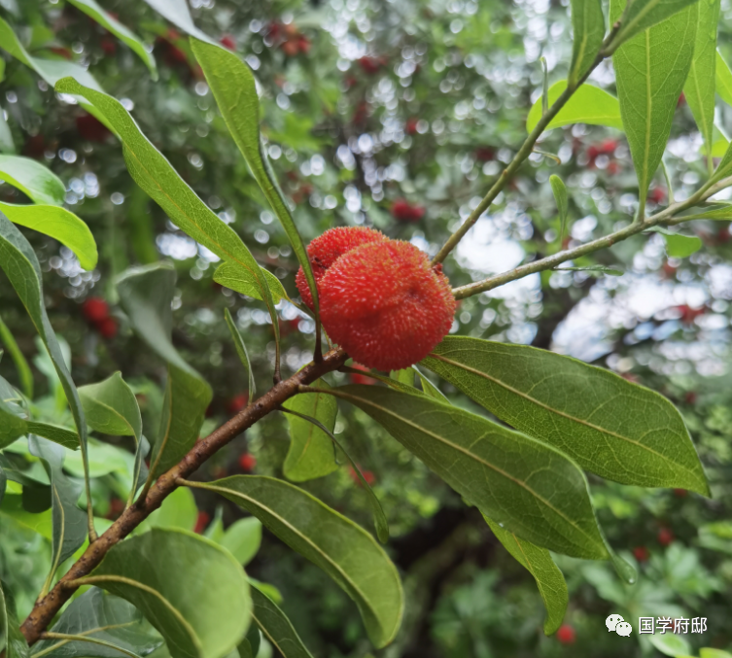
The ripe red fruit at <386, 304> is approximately 2cm in width.
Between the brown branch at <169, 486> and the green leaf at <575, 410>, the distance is 7cm.
